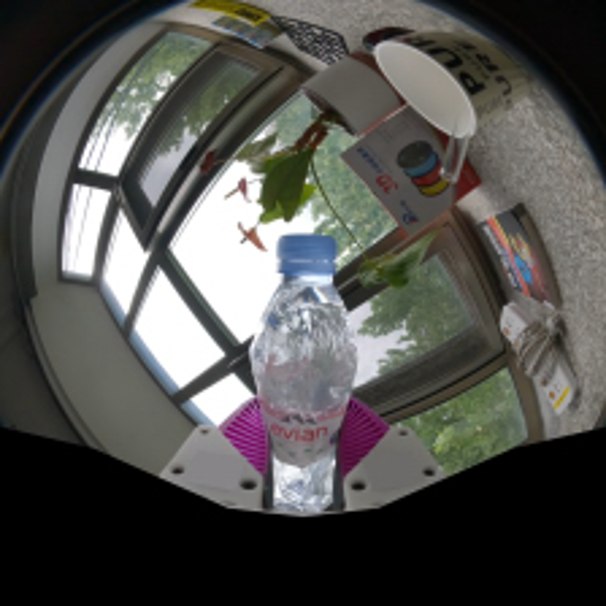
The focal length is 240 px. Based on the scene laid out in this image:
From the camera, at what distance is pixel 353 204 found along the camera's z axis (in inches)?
28.60

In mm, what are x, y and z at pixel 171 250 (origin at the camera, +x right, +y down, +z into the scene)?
(-686, -271, 1077)

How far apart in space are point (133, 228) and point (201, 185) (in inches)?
18.81

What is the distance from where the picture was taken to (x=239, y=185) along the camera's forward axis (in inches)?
17.28

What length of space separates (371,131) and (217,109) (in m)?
0.77

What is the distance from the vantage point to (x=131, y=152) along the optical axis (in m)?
0.82

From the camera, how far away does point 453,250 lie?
591mm

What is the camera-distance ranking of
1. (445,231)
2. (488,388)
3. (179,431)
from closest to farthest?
(445,231), (488,388), (179,431)

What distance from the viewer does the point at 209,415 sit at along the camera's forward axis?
1600 mm

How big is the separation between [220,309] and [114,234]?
1073 millimetres

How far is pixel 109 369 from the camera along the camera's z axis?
52.56 inches

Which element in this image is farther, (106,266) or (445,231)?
(106,266)

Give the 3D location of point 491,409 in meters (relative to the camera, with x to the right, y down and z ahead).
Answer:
(0.762, 0.438, 0.640)

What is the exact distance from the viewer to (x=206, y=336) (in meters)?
1.22

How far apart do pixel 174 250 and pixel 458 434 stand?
62.31 inches

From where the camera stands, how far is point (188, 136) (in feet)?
2.50

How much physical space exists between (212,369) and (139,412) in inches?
35.75

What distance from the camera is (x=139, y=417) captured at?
1.35 m

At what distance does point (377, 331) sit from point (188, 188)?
96.8 centimetres

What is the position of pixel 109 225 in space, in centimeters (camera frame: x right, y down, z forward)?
(-139.6, -54.9, 118.6)

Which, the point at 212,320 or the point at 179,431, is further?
the point at 179,431

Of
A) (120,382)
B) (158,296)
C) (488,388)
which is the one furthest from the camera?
(120,382)

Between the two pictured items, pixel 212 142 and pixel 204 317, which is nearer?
pixel 212 142
